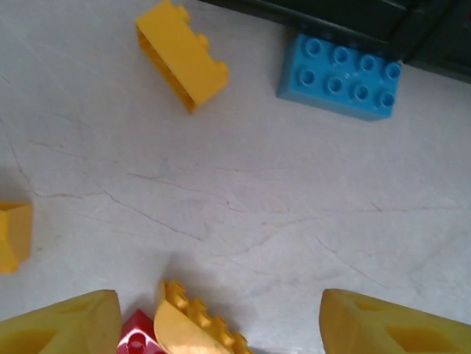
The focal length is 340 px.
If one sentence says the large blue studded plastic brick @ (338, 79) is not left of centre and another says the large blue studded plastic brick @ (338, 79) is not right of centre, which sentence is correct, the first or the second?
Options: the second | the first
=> the first
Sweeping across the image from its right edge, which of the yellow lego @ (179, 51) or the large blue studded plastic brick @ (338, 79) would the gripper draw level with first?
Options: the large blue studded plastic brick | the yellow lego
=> the large blue studded plastic brick
